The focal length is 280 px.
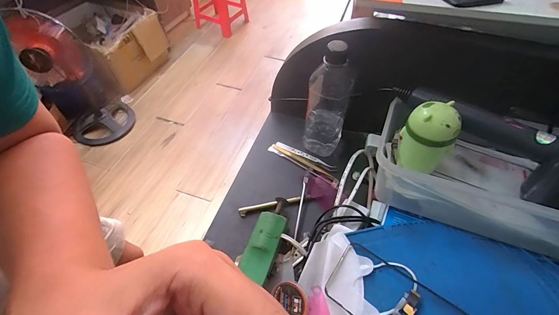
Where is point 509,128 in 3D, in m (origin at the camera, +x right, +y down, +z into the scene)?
(0.259, -0.033, 0.318)

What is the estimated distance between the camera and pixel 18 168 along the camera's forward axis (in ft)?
0.818

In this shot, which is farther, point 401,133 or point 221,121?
point 221,121

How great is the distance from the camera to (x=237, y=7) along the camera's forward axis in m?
2.250

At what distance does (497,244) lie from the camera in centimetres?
32.6

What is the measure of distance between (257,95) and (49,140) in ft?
5.327

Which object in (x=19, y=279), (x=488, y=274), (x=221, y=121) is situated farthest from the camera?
(x=221, y=121)

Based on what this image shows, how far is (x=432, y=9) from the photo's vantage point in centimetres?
33.7

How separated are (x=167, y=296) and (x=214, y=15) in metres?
2.441

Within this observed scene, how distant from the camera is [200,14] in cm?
226.0

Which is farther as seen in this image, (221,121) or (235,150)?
(221,121)

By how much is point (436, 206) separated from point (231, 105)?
159.7 cm

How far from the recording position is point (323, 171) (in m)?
0.471

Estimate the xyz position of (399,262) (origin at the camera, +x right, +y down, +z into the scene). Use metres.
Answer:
(0.140, 0.122, 0.328)

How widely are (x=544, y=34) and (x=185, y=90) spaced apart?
184.5cm

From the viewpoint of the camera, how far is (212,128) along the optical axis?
169.7cm

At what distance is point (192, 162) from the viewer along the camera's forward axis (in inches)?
59.49

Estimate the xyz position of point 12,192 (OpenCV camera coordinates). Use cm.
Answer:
(-21.7, 2.8, 22.9)

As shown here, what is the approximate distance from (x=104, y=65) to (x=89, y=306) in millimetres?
1849

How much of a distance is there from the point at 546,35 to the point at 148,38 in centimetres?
191.1

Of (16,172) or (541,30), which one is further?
(541,30)

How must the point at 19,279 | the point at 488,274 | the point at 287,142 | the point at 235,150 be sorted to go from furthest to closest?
the point at 235,150 → the point at 287,142 → the point at 488,274 → the point at 19,279

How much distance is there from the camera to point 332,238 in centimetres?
35.7
